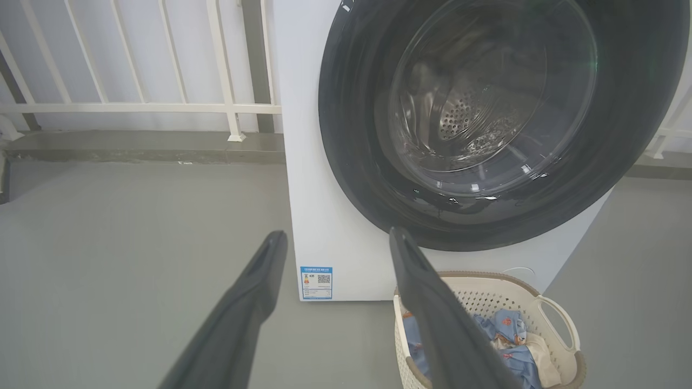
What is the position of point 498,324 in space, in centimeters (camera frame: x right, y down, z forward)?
(29.4, 22.5, 50.2)

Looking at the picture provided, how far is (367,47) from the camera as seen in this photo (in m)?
0.31

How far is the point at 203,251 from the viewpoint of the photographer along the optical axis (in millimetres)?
737

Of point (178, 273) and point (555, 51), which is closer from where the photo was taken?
point (555, 51)

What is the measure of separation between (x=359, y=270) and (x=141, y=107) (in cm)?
110.7

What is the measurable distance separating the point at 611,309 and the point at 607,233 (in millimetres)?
418

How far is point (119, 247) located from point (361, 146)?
30.51 inches

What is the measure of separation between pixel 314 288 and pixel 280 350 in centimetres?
13.4

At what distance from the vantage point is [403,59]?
0.35m

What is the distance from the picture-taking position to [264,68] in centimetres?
101.6

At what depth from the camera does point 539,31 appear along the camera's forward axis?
340mm

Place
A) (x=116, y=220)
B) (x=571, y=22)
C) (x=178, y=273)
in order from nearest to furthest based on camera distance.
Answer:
(x=571, y=22), (x=178, y=273), (x=116, y=220)

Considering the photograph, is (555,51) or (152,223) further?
(152,223)

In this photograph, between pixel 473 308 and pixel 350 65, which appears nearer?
pixel 350 65

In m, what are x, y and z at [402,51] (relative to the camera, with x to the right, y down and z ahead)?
(0.073, -0.201, 0.336)

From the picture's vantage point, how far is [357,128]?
1.193ft

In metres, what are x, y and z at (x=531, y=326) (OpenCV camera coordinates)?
(0.355, 0.227, 0.496)

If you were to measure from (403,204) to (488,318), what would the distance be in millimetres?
352

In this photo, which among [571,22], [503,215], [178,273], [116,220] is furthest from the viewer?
[116,220]

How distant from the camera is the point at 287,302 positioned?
0.61 metres

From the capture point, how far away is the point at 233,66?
100.9 centimetres

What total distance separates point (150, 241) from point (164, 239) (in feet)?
0.12

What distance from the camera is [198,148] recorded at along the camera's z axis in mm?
1129
